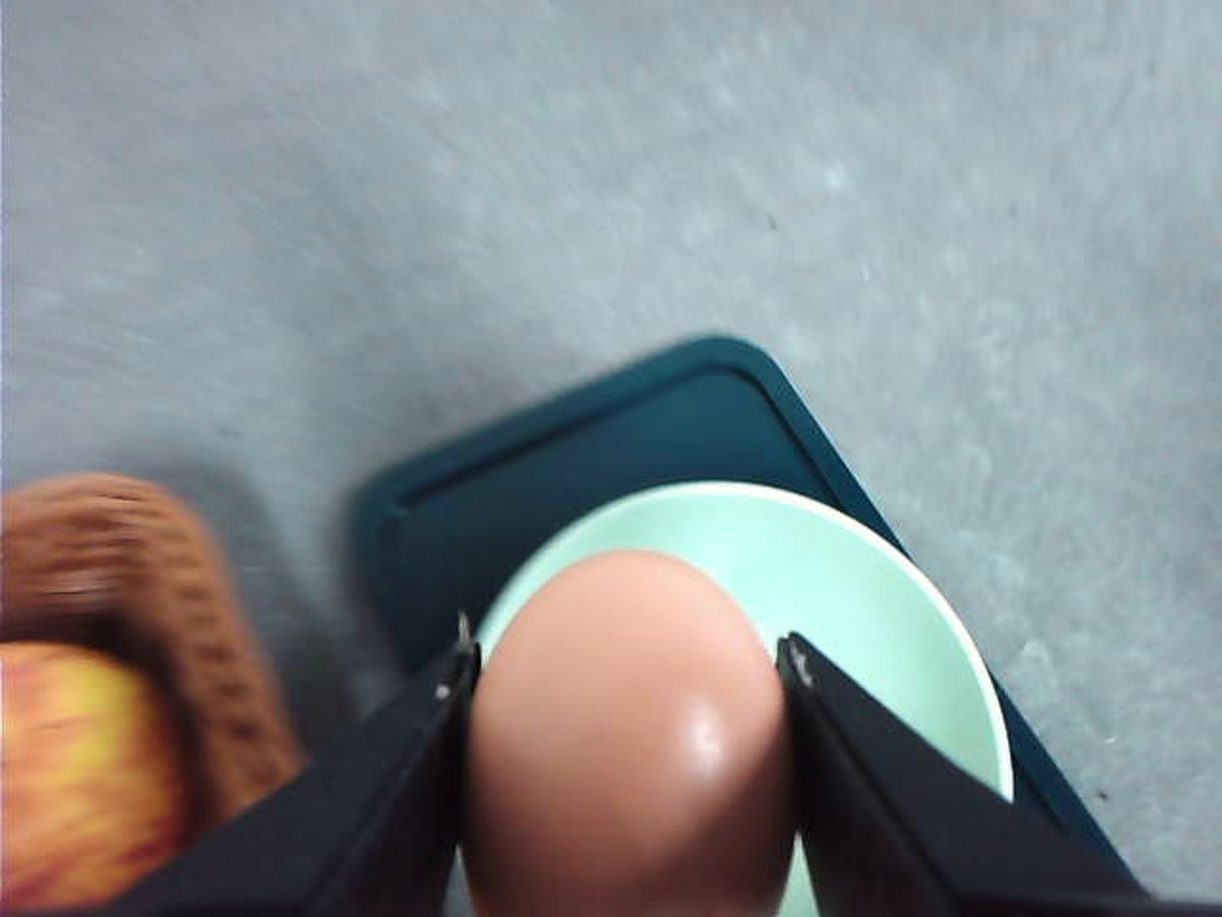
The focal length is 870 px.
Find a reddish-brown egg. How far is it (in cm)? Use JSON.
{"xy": [631, 784], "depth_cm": 9.7}
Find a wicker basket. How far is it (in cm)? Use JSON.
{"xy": [111, 568], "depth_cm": 23.0}
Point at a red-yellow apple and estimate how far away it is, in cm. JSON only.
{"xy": [96, 774], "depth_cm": 18.8}
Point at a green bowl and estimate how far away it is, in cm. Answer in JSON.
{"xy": [804, 568], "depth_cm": 25.8}
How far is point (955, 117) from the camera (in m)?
0.406
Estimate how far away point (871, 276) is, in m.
0.362
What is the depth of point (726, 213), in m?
0.369
